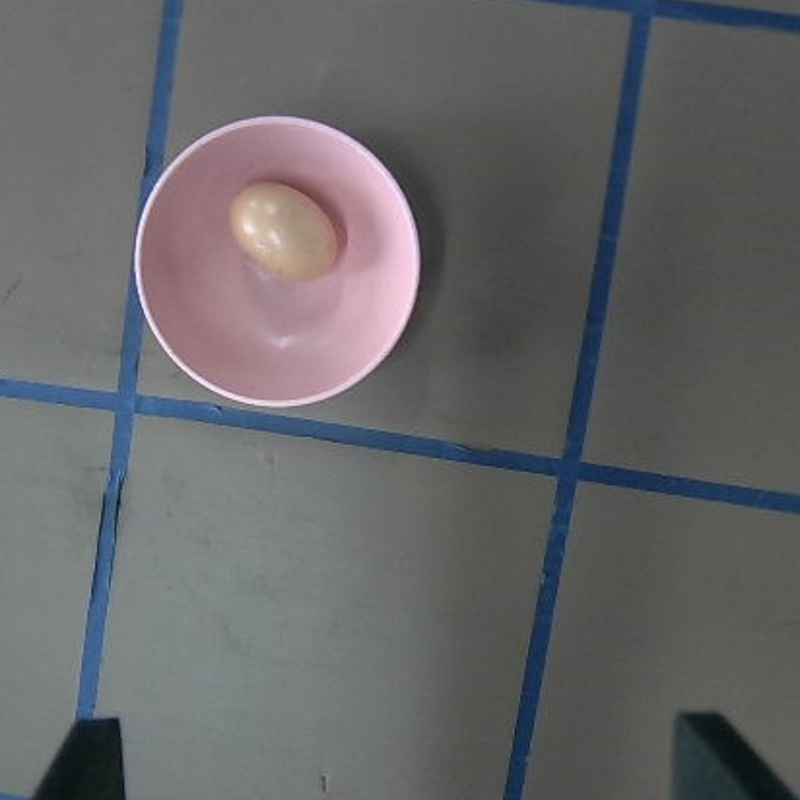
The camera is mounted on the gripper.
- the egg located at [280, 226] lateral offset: 3 cm left
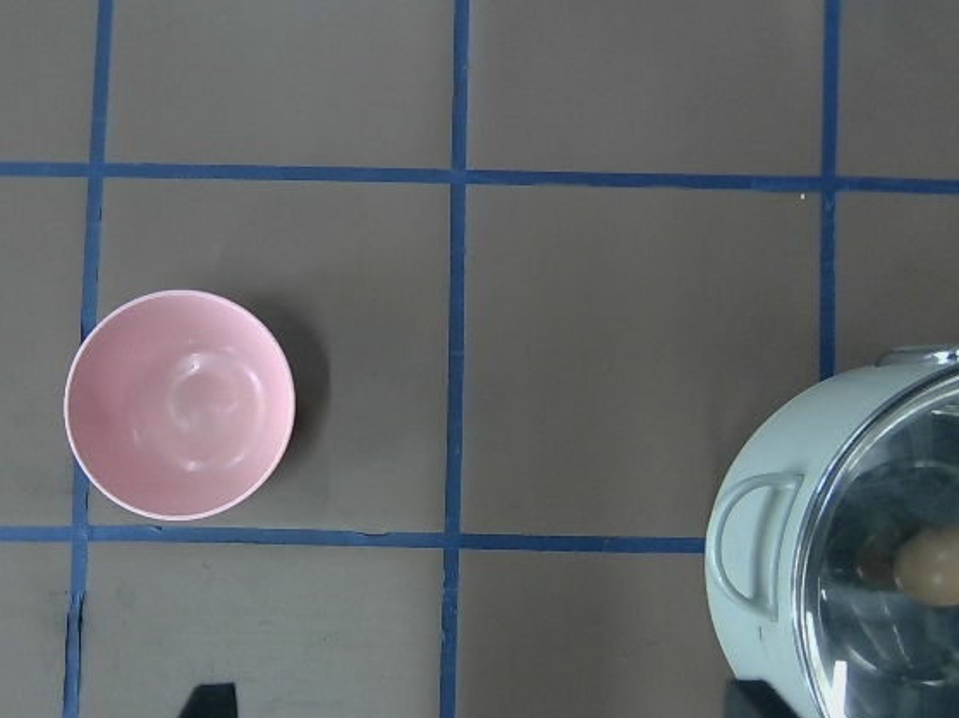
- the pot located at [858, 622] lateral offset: 24 cm right
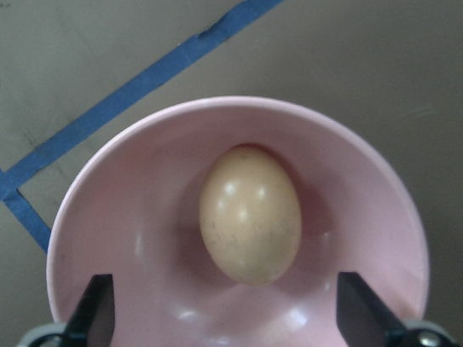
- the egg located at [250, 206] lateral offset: 1 cm right
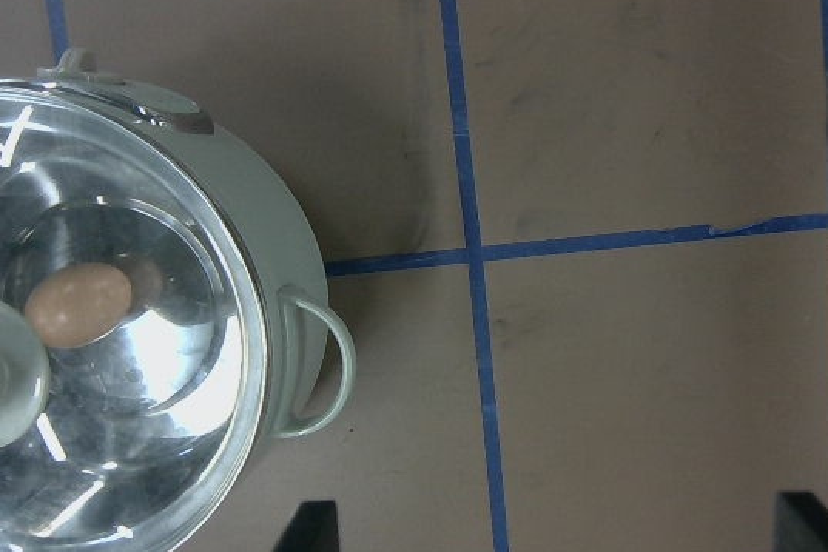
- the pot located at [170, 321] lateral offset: 20 cm left
